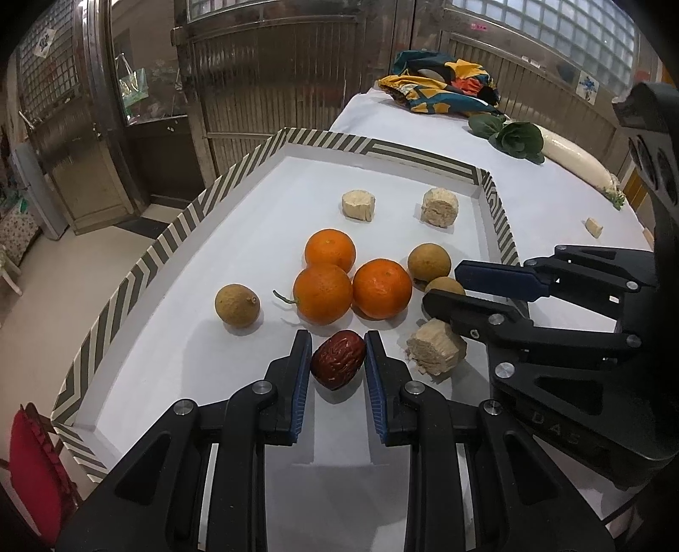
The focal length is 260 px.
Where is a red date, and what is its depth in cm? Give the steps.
Location: (338, 360)
Edges: (321, 344), (356, 373)
Size in the image = √((356 - 321)² + (373 - 344)²) = 45 px
Actual size ≈ 2.0 cm
Distance = focal length × actual size / size in the image = 260 × 2.0 / 45 = 11.6 cm
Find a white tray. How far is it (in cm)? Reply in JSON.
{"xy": [170, 238], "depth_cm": 14.7}
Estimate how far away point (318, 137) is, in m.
0.249
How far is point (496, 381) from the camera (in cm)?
6.9
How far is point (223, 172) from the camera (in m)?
1.019
